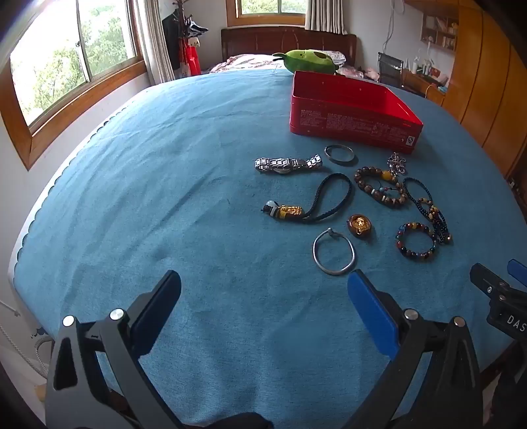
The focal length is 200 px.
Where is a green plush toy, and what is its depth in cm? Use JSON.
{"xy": [308, 61], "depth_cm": 52.2}
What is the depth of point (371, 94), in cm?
40.8
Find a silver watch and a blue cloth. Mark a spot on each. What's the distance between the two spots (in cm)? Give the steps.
Silver watch: pixel (287, 164), depth ≈ 26.5 cm
Blue cloth: pixel (165, 198), depth ≈ 24.8 cm
Offset in the image plane ≈ 16.9 cm
Depth offset = 26.5 − 24.8 = 1.7 cm
Straight-line distance = √(offset in the image plane² + depth offset²) = √(16.9² + 1.7²) = 17.0 cm
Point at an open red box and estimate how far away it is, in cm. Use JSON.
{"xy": [352, 115], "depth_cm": 27.8}
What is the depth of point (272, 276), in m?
0.185
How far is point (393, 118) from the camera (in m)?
0.259
